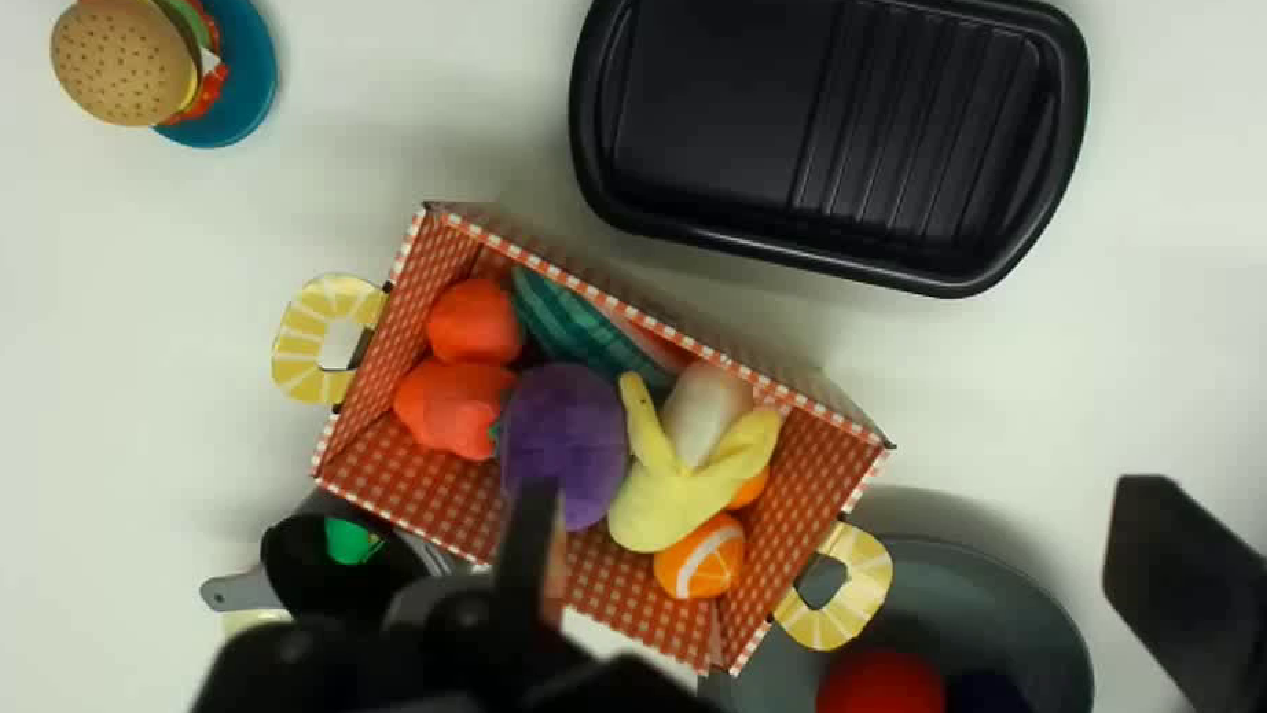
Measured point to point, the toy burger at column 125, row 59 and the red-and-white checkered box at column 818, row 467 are 41.6 cm apart.
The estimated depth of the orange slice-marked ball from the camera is 56.7 cm.
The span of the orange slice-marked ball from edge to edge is 5.5 cm.
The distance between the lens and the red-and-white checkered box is 55.6 cm.
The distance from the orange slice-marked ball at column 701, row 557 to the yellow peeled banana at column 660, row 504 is 5.3 cm.
